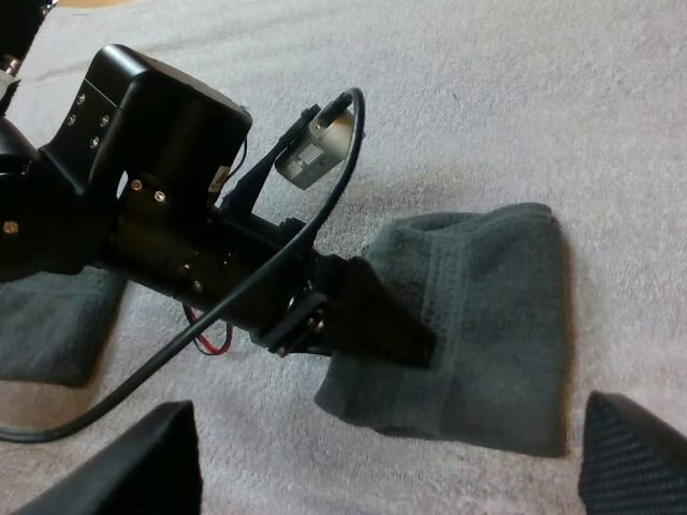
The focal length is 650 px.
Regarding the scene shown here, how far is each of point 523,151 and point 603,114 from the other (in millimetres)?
54

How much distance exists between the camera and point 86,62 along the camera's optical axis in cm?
69.6

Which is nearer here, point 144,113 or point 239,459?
point 144,113

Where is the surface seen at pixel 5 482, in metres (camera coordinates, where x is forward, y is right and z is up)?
(0.500, -0.263, -0.164)

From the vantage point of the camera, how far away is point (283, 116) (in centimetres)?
53.3

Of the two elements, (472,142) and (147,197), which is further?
(472,142)

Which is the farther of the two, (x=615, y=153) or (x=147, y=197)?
(x=615, y=153)

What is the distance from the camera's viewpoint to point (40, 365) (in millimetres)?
504

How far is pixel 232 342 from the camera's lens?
465mm

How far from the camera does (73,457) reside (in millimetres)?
483

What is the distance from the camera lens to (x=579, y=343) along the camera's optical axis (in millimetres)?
368

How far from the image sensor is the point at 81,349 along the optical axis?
50.2cm

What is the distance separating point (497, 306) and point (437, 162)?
11.9 centimetres

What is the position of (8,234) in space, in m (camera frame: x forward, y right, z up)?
(0.271, -0.141, 0.014)

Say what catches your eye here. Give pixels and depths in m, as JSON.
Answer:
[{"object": "towel", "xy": [482, 333], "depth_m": 0.388}]

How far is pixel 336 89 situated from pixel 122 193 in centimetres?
27.4

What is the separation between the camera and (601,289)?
37.5 centimetres

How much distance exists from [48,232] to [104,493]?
8.96 inches
